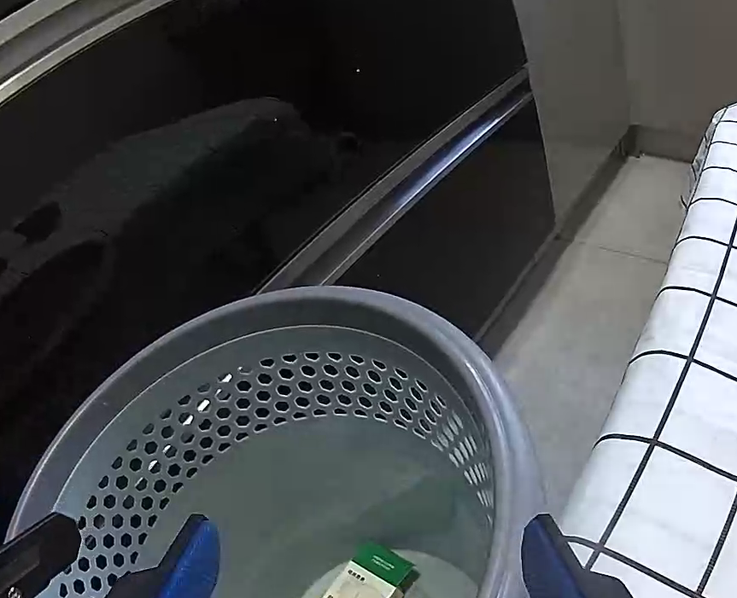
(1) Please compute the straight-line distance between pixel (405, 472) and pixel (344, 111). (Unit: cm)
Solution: 32.8 centimeters.
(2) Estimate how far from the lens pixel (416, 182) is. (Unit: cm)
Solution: 58.1 centimeters.
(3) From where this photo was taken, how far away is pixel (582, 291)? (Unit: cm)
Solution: 85.8 centimeters.
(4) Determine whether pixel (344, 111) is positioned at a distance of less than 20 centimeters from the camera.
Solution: No.
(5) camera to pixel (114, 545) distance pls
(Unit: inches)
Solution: 10.6 inches.
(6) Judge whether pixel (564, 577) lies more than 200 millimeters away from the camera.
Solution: No.
